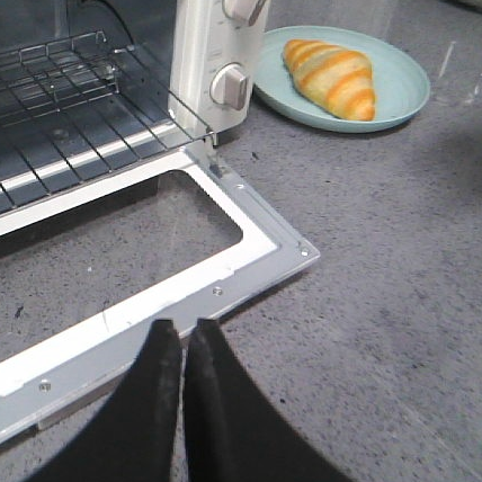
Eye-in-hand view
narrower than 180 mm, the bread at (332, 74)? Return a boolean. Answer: True
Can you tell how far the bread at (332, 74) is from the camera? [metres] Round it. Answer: About 0.56 m
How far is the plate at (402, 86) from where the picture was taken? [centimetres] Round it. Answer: About 62 cm
